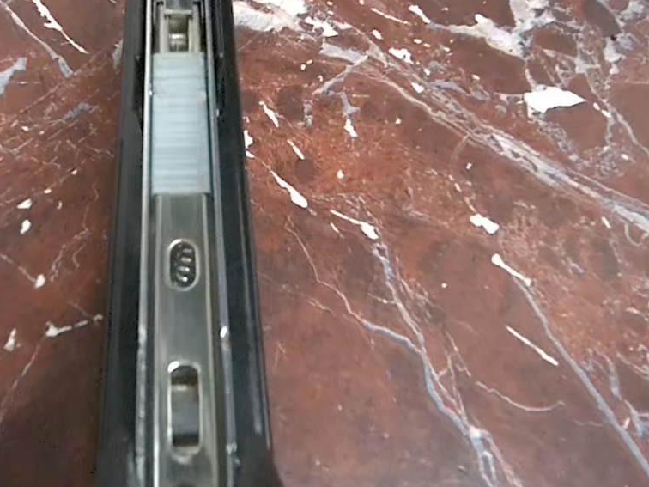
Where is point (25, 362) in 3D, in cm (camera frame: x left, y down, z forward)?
(6.8, 2.6, 12.6)

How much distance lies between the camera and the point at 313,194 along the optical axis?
0.18 m

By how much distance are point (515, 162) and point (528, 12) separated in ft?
0.29

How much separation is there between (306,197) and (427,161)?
49mm

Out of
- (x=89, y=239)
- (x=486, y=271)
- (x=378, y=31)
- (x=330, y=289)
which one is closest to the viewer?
(x=89, y=239)

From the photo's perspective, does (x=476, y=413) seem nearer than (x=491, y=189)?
Yes

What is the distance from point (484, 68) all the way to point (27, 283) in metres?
0.18

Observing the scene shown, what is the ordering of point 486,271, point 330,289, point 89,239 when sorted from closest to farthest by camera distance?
1. point 89,239
2. point 330,289
3. point 486,271

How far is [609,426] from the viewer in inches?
7.19

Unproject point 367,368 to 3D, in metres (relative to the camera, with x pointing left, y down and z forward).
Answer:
(-0.009, 0.028, 0.161)

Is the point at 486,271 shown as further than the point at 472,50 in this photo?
No

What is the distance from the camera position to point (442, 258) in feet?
0.61

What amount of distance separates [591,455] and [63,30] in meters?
0.19

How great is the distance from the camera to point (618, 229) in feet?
0.73

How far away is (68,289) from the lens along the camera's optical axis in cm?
13.6

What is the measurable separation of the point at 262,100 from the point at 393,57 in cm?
6.1

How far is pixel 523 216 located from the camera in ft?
0.68

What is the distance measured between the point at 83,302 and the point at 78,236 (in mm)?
17

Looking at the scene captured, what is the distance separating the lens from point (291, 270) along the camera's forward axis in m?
0.16

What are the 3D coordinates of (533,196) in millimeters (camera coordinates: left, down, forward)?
(-67, -17, 214)

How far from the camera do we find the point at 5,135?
0.14 m

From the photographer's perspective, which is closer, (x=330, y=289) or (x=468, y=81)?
(x=330, y=289)

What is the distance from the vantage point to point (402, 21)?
0.23m
